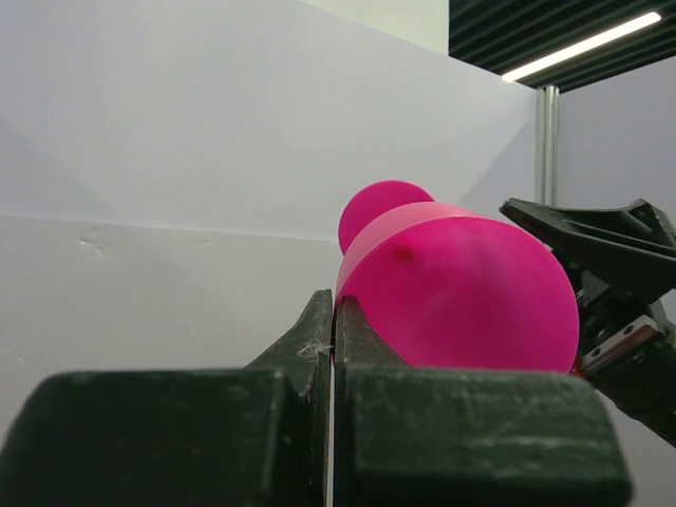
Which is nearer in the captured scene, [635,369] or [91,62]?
[635,369]

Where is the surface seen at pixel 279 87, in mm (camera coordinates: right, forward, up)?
(-82, 578, 236)

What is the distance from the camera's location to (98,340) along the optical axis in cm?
45.9

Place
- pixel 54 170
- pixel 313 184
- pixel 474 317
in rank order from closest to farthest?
1. pixel 474 317
2. pixel 54 170
3. pixel 313 184

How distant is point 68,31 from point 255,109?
22.0 cm

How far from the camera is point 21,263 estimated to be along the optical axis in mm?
424

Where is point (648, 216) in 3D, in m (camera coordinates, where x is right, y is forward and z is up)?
(0.177, 0.233, 0.022)

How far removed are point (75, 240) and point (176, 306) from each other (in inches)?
5.23

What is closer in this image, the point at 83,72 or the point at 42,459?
the point at 42,459

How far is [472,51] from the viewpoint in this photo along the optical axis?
9.214 feet

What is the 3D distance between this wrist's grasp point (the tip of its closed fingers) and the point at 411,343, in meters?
0.049

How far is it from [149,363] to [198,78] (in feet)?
1.170

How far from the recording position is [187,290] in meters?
0.512

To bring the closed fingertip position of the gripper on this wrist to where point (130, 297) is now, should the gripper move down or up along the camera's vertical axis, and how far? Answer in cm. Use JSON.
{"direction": "down", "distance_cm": 3.2}

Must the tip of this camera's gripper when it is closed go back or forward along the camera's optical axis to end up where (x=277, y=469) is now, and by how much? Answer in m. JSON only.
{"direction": "back", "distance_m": 0.112}

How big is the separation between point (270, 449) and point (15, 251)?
50.7cm

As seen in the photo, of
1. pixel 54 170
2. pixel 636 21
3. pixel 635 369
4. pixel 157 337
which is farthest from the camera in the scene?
pixel 636 21

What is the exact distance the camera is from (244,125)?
0.552 m

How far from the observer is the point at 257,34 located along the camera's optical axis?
0.560m

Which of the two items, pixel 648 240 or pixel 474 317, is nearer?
pixel 474 317

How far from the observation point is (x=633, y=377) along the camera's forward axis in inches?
8.51

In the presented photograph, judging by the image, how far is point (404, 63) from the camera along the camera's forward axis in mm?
693

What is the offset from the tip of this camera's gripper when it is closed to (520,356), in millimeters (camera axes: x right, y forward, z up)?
(70, 4, -21)

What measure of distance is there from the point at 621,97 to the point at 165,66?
797mm

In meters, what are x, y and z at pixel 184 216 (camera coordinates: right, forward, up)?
(-0.190, 0.511, 0.049)

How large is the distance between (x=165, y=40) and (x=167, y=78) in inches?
1.82

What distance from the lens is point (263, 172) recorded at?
56.7 cm
